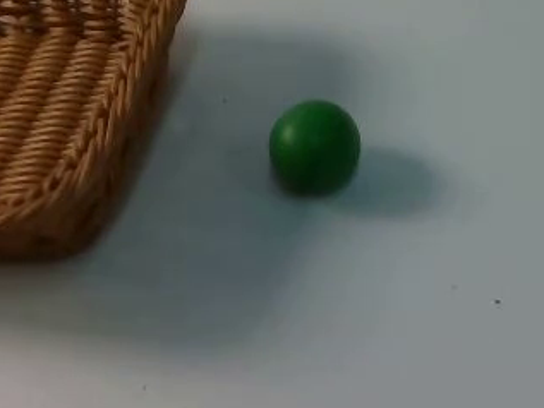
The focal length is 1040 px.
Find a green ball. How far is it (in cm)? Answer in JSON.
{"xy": [313, 136], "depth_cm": 48.7}
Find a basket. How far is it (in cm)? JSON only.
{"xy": [16, 36], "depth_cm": 58.2}
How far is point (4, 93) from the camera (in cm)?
55.3
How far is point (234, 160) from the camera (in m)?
0.53
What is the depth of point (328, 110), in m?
0.50
